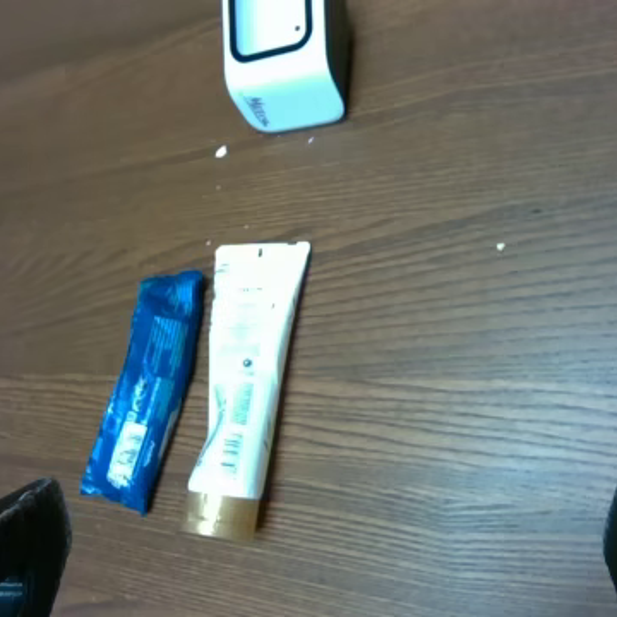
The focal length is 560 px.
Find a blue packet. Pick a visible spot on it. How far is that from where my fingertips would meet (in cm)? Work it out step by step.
Where the fingertips would meet: pixel (332, 510), depth ~ 9.5 cm
Blue packet: pixel (151, 388), depth ~ 40.9 cm
Ahead = object depth - fingertip depth = 40.9 - 9.5 = 31.4 cm
Right of the fingertips ~ -13.4 cm
Down from the fingertips ~ 2.6 cm
Total distance = sqrt(ahead**2 + right**2 + down**2) = sqrt(31.4**2 + (-13.4)**2 + 2.6**2) = 34.2 cm
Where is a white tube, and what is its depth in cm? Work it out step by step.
Pixel: (257, 268)
Edges: (208, 535), (264, 244)
Span in pixels = sqrt((264 - 208)**2 + (535 - 244)**2) = 296 px
True span ~ 21.3 cm
Distance from the camera = focal length * true span / span in pixels = 560 * 21.3 / 296 = 40.3 cm
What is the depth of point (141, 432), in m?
0.404
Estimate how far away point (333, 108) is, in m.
0.444
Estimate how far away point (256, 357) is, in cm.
38.3
